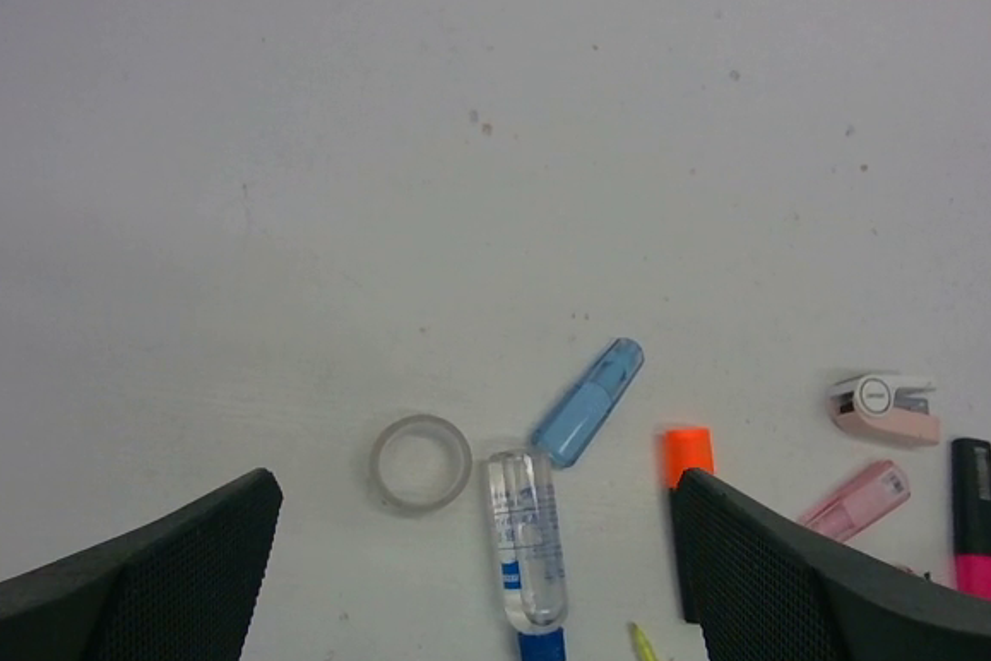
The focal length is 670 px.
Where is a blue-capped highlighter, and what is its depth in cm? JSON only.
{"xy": [569, 428], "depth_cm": 35.6}
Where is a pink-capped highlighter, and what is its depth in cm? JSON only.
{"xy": [877, 488], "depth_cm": 38.8}
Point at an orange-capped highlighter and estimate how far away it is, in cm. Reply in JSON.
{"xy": [687, 446], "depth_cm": 36.7}
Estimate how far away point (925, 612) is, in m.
0.072
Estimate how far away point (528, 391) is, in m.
0.371
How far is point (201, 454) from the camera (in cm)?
32.9
